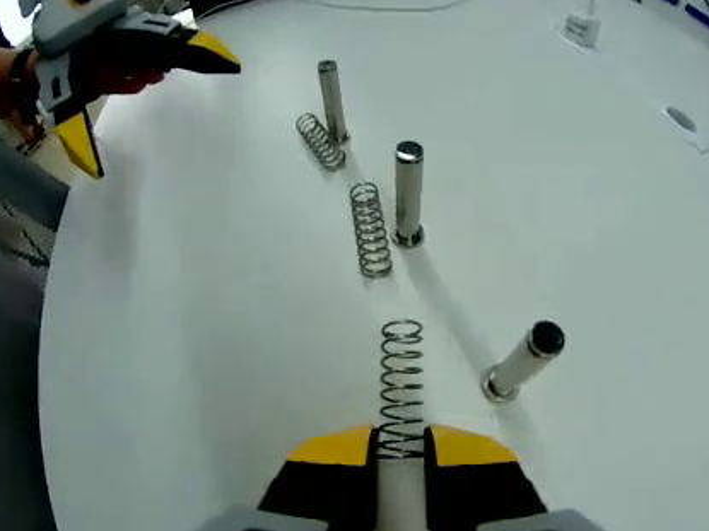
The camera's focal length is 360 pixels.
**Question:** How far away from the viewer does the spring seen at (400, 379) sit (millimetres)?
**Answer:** 145

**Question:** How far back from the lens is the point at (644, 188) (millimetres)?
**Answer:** 188

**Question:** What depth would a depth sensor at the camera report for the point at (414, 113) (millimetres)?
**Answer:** 242

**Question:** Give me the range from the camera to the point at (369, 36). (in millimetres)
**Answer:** 330

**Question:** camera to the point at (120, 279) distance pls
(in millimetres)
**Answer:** 190

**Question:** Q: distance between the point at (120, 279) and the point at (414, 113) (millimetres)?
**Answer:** 228

